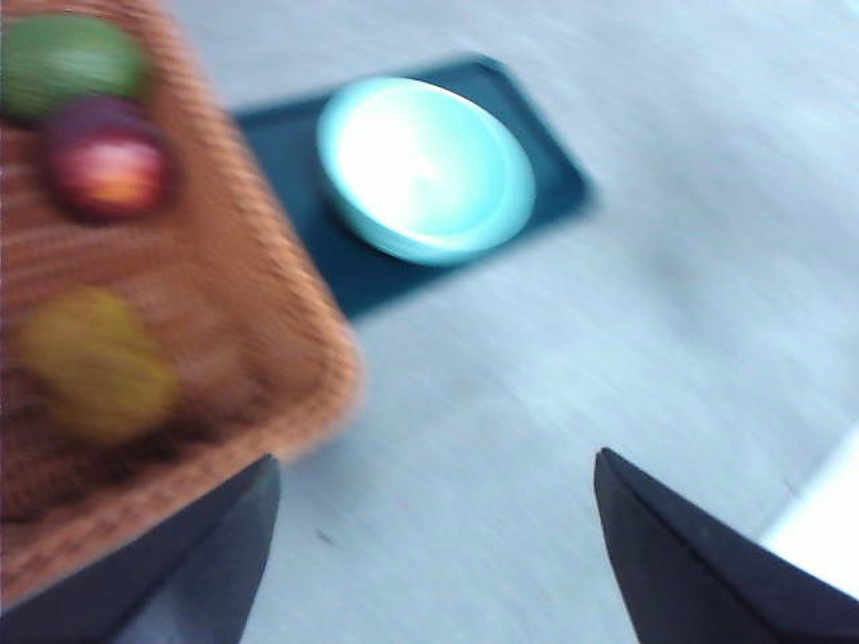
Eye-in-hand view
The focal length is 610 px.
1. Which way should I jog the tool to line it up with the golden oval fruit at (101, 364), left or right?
Left for the golden oval fruit at (101, 364).
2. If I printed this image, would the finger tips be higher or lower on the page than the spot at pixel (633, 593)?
The finger tips are higher in the image.
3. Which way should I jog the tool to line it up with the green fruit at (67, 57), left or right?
Left for the green fruit at (67, 57).
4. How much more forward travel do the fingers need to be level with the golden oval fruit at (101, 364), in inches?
5.0 in in the pointing direction.
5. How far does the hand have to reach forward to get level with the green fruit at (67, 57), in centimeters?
Roughly 22.6 cm ahead of the tips.
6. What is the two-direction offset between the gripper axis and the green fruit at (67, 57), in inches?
Move the gripper 7.3 in to the left and 3.5 in up.
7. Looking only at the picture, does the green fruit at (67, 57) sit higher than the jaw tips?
Yes.
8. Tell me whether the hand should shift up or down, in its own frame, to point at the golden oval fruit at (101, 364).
In gripper coordinates, pointing straight at the golden oval fruit at (101, 364) requires the gripper to move down.
